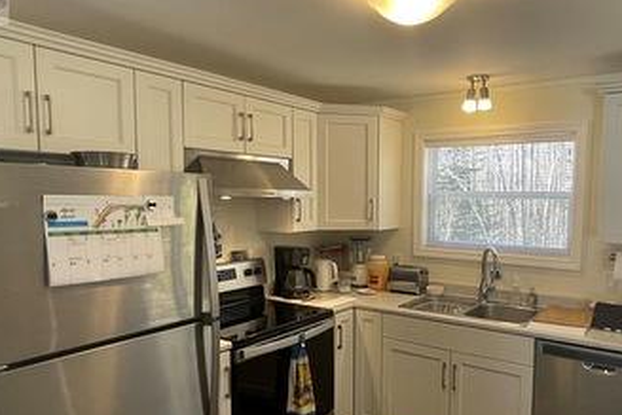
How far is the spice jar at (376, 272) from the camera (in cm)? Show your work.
Edges: (377, 254), (377, 291)
Real span ≈ 26.3 cm
Apparent span = 291 − 254 = 37 px
Focal length ≈ 470 px
Distance from the camera = focal length × real span ÷ apparent span = 470 × 26.3 ÷ 37 = 334.1 cm
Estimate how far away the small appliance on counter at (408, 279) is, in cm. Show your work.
Edges: (387, 279), (428, 279)
Real span ≈ 28.3 cm
Apparent span = 428 − 387 = 41 px
Distance from the camera = focal length × real span ÷ apparent span = 470 × 28.3 ÷ 41 = 324.4 cm
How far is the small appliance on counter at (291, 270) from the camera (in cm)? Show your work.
Edges: (293, 245), (293, 296)
Real span ≈ 34.2 cm
Apparent span = 296 − 245 = 51 px
Distance from the camera = focal length × real span ÷ apparent span = 470 × 34.2 ÷ 51 = 315.2 cm
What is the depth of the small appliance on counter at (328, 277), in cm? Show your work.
Edges: (326, 258), (326, 291)
Real span ≈ 23.2 cm
Apparent span = 291 − 258 = 33 px
Distance from the camera = focal length × real span ÷ apparent span = 470 × 23.2 ÷ 33 = 330.4 cm
